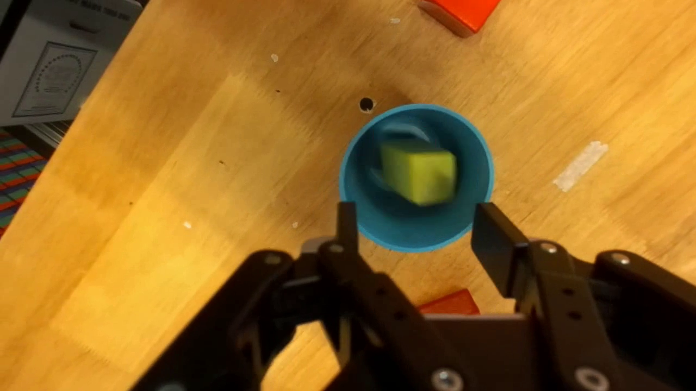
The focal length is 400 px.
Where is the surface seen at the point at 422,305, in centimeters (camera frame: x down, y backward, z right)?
(9.4, -34.7, 6.3)

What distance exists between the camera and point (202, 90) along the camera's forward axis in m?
0.31

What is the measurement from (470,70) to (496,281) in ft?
0.66

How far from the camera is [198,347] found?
0.08 metres

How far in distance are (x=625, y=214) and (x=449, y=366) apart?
323 mm

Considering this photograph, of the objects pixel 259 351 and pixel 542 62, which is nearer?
pixel 259 351

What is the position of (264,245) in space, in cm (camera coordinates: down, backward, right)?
(4.1, -34.1, -7.3)

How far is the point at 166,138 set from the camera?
0.32 meters

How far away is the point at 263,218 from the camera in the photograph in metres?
0.34

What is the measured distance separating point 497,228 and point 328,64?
205 millimetres

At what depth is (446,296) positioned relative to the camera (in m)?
0.34

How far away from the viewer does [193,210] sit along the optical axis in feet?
1.10

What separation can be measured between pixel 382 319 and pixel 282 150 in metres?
0.25

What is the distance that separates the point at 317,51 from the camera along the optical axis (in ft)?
0.98

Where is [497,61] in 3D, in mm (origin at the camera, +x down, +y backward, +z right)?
(-101, -297, 109)

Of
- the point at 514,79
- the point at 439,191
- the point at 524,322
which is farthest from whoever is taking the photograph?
the point at 514,79

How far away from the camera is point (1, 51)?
75.3cm

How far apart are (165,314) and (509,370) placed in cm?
35.2

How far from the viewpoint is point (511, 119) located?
0.31 m

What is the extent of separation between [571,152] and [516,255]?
22.2 centimetres

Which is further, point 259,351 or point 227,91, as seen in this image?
point 227,91

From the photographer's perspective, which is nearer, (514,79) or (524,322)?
(524,322)

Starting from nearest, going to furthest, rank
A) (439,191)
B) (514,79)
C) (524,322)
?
(524,322)
(439,191)
(514,79)
